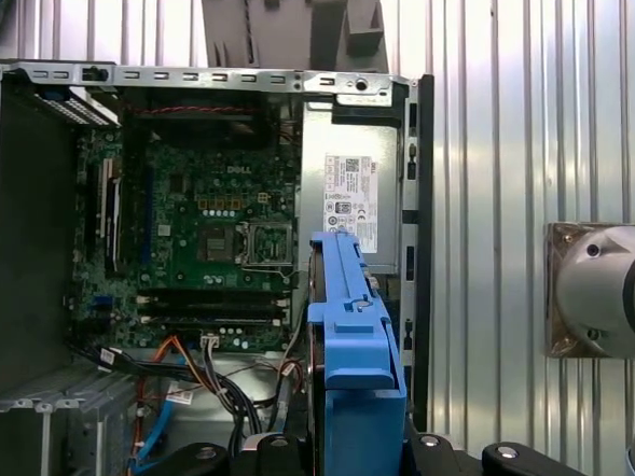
Quick one: depth of the motherboard at 209,228 in centimetres? Number only. 47.6
Distance from the disk at 355,352 to the motherboard at 209,228 in centimetres? Number only. 39.6
Which one is closer to the lens, the power-supply box at 348,206 or point 304,2, in this image? power-supply box at 348,206
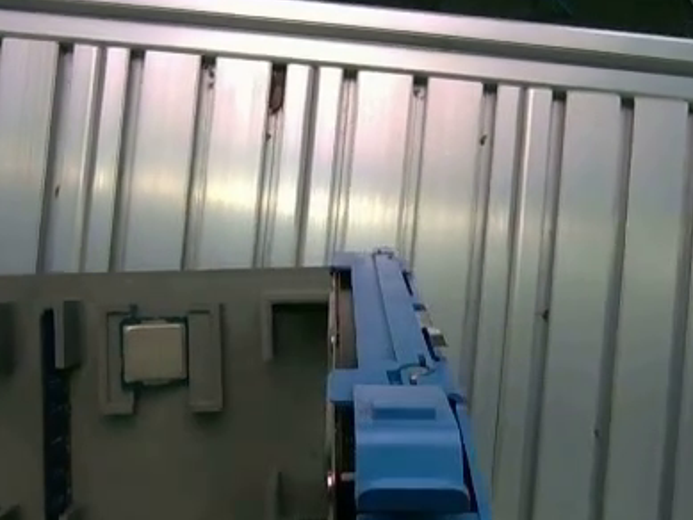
Quick one: depth of the disk at 398,433 in centimetres? Number only. 11.3
Distance from the disk at 398,433 to the chip at 154,349 in centimetres? Number only. 28.4
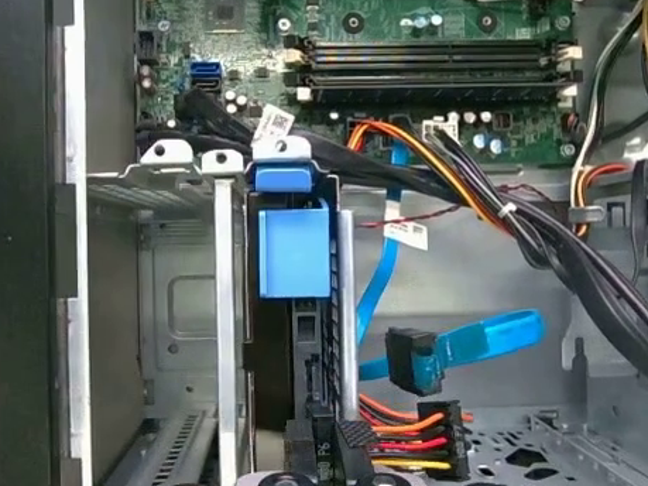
Quick one: depth of the disk at 295,255 in centimetres? Number only. 16.6
Distance from point 57,291 to point 174,269 in centimetres? Number only. 16.8
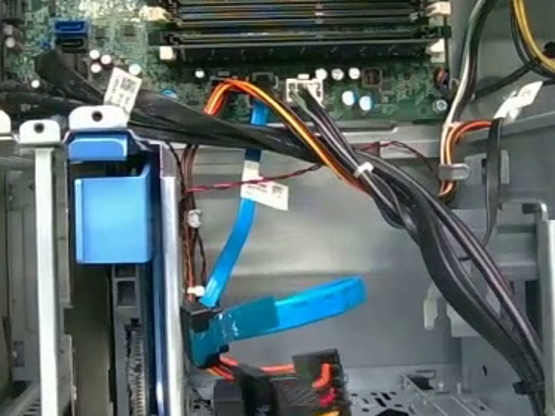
Quick one: depth of point 331,326 in centimetres? Number only. 34.4
Distance from point 70,199 to point 474,235 in centimetres? Number only. 16.5
